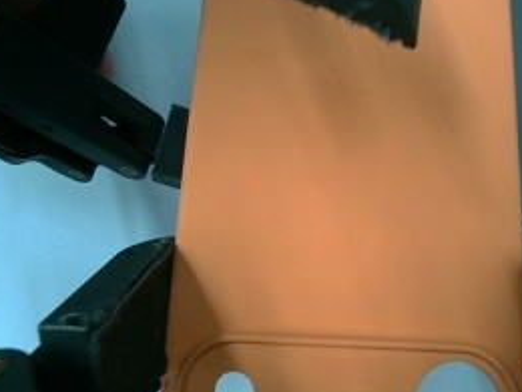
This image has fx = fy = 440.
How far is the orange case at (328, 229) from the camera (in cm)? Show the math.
Real span ~ 6.5 cm
Edge pixels: (179, 229), (520, 229)
Span in the image = 520 - 179 = 341 px
Distance = focal length * real span / span in the image = 440 * 6.5 / 341 = 8.4 cm
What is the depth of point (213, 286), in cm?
8.1
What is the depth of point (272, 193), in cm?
8.4
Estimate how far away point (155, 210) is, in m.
0.180
